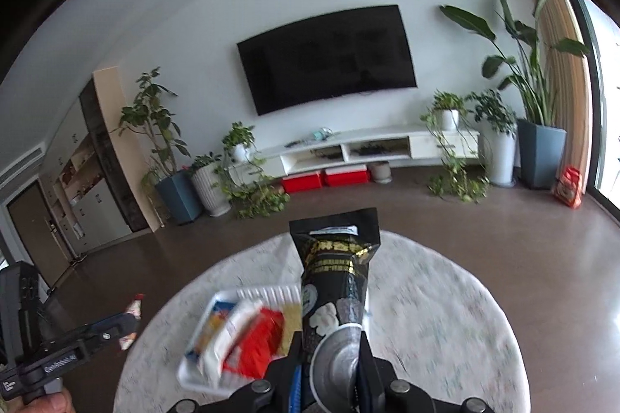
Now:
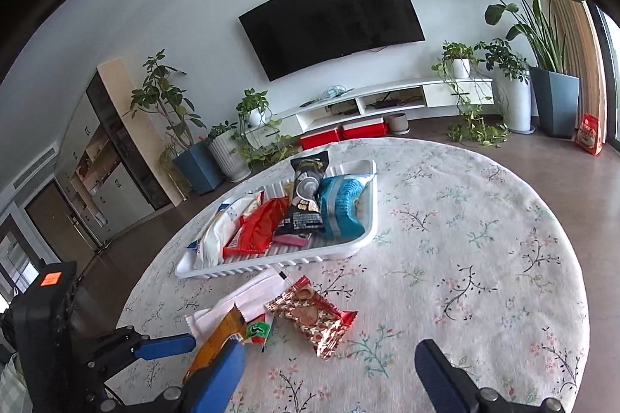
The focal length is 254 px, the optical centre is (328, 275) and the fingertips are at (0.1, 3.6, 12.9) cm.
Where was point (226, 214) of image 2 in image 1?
[226, 330]
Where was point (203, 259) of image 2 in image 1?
[202, 374]
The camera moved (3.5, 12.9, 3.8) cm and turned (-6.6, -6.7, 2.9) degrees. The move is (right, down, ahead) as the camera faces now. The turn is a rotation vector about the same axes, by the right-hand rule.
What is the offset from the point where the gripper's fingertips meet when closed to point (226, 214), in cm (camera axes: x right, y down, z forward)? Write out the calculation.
In image 1: (226, 330)
Lens distortion: too large to triangulate
Depth by eye: about 32.4 cm
Right of the camera: about -14.1 cm
Down from the camera: about -8.5 cm
From the fingertips = (right, down, depth) - fingertips = (-14.1, -8.5, 32.4) - (0.1, 3.6, 12.9) = (-14.2, -12.1, 19.5) cm
Would closing now pinch that exact spot? no
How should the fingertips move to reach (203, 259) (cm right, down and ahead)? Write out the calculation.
In image 1: (202, 374)
Lens distortion: too large to triangulate
Depth by eye: about 29.6 cm
Right of the camera: about -16.1 cm
Down from the camera: about -2.1 cm
From the fingertips = (right, down, depth) - fingertips = (-16.1, -2.1, 29.6) - (0.1, 3.6, 12.9) = (-16.2, -5.7, 16.7) cm
Would closing now pinch that exact spot? no
